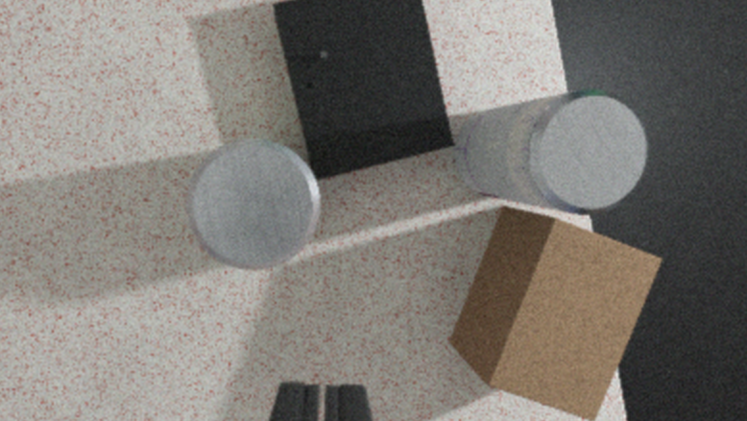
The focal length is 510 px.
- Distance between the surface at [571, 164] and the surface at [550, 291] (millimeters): 95
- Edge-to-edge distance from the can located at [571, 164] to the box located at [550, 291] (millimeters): 7
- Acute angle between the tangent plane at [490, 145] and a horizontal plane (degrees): 90
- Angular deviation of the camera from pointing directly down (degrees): 12
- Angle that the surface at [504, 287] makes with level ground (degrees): 90
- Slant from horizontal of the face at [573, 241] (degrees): 0
